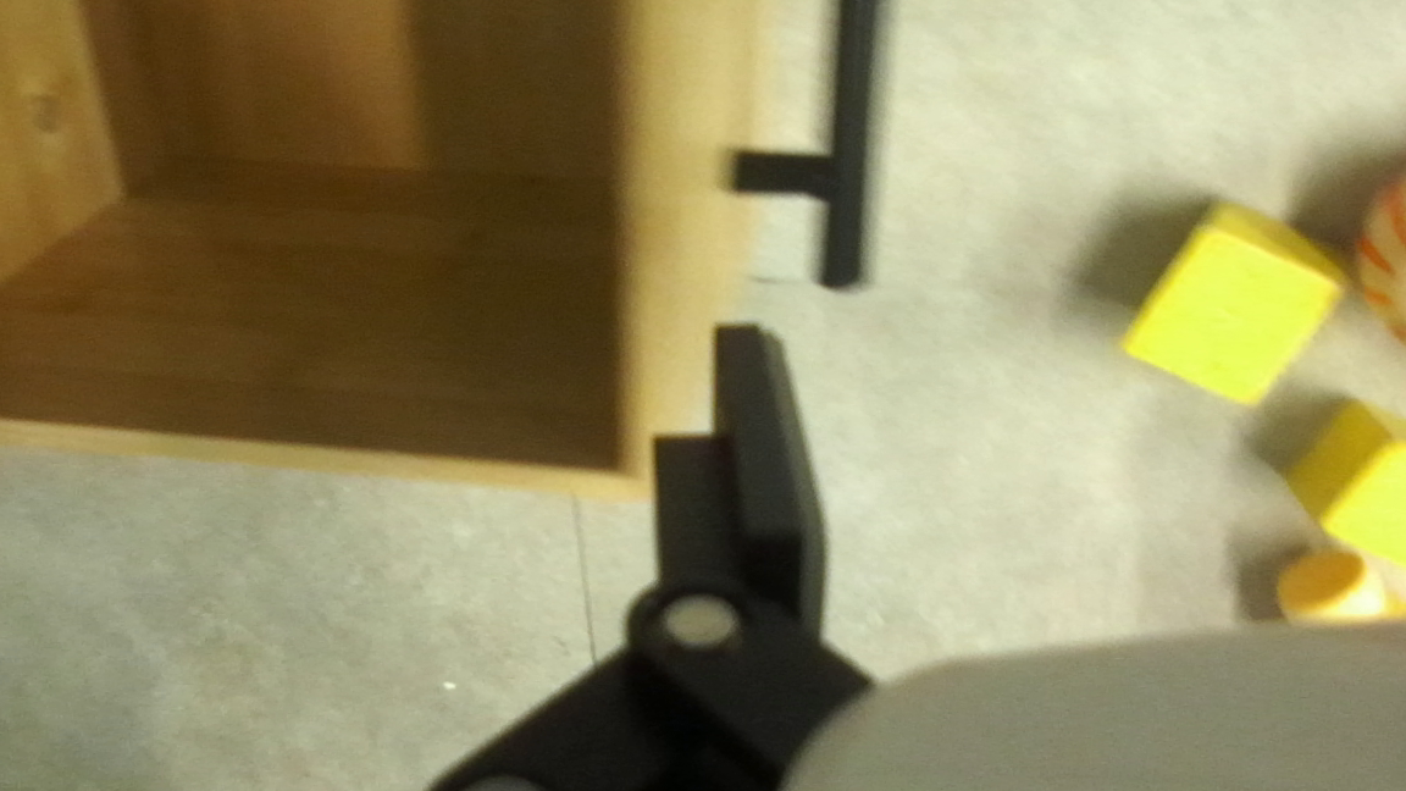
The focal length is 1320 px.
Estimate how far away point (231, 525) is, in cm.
48.6
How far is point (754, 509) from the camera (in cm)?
11.4
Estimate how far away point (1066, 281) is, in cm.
37.1
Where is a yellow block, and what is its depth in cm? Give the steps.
Pixel: (1246, 294)
Edges: (1187, 379), (1291, 230)
Span in pixels = √((1291 - 1187)² + (379 - 230)²) = 182 px
True span ≈ 4.6 cm
Distance from the camera = focal length · true span / span in pixels = 1320 · 4.6 / 182 = 33.4 cm
